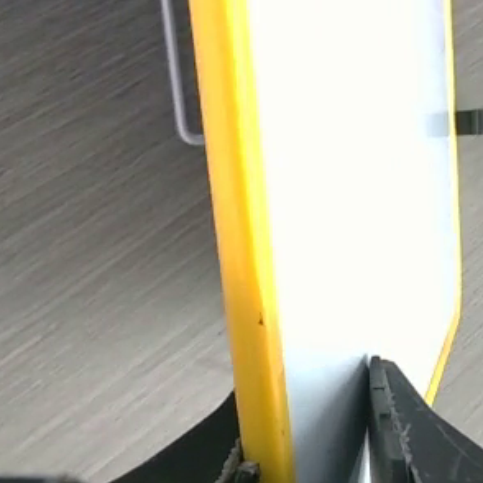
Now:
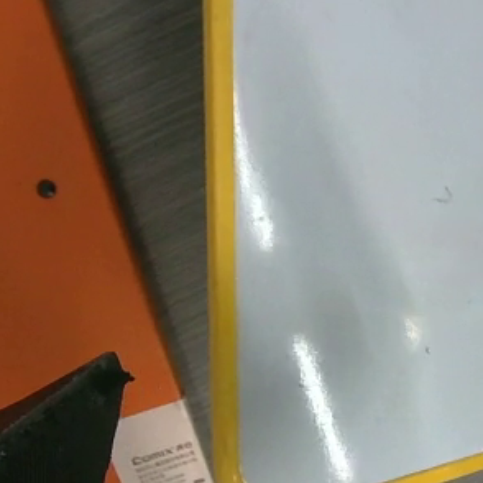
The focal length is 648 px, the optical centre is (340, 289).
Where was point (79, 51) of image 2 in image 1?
out of view
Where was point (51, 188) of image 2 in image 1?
out of view
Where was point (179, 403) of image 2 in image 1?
out of view
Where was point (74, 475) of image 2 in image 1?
on the gripper
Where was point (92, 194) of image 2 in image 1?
out of view
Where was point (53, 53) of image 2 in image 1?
out of view
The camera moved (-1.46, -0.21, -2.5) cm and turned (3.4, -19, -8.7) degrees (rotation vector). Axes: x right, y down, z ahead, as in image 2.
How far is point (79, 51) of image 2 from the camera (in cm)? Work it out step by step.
Same point in image 1: out of view, so can't triangulate
Depth by eye ~ 28.8 cm
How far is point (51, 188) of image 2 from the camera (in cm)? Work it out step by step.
Same point in image 1: out of view, so can't triangulate
Depth by eye ~ 27.7 cm
